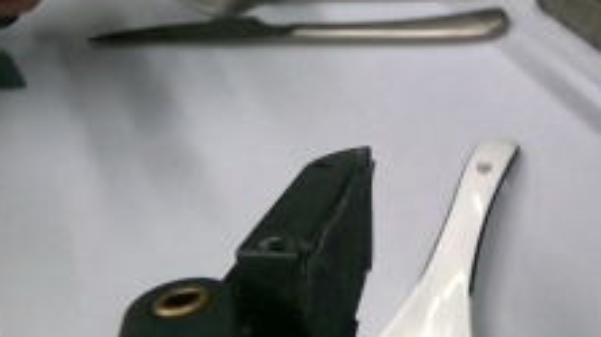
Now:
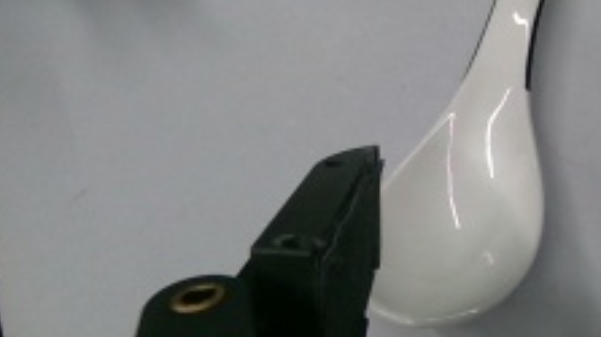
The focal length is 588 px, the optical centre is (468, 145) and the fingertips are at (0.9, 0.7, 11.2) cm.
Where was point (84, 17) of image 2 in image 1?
[98, 170]
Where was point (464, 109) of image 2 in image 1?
[420, 304]
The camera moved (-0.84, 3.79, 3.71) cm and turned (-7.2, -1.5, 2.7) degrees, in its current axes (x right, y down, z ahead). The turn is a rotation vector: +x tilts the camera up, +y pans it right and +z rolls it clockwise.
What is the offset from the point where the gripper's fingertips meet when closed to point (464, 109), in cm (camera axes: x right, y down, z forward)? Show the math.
In image 1: (420, 304)
Lens distortion: small
Without the rotation = (420, 304) rotated by (7.2, 1.5, -2.7) degrees = (442, 228)
Parallax in y = 228 − 109 = 119 px
Pixels from centre = 228 − 145 = 83 px
Depth = (focal length × move down − pixels from centre × move ahead) / parallax = (588 × 3.79 − 83 × 3.71) / 119 = (2228.52 − 307.93) / 119 = 1920.59 / 119 = 16.1 cm
Right of the camera = (x − centre x) × depth / focal length = (464 − 468) × 16.1 / 588 = -0.1 cm
Down from the camera = (y − centre y) × depth / focal length = (109 − 145) × 16.1 / 588 = -1.0 cm
From the fingertips = (right, down, depth) − fingertips = (-0.1, -1.0, 16.1) − (0.9, 0.7, 11.2) = (-1.0, -1.7, 4.9) cm
Would closing now pinch that exact spot? no
